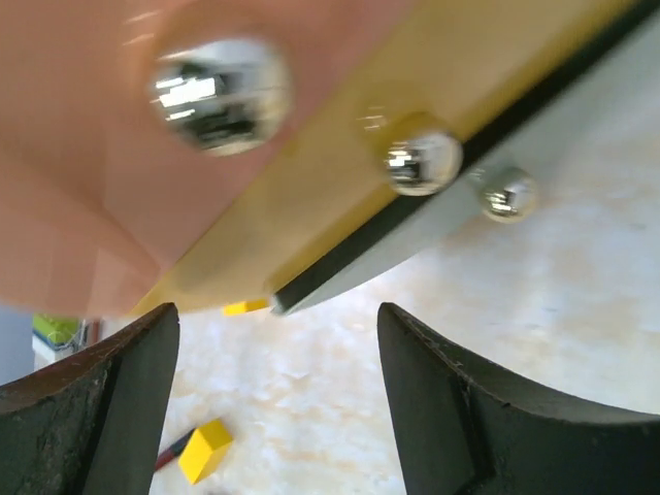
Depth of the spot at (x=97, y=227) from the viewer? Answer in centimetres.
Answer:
11.2 centimetres
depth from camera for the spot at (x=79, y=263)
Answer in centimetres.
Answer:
11.8 centimetres
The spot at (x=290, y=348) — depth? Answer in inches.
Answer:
13.1 inches
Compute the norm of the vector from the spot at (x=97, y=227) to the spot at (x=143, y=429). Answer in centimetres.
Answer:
5.3 centimetres
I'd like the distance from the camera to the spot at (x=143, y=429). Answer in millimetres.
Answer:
107 millimetres
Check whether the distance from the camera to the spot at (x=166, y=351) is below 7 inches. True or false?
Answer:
True
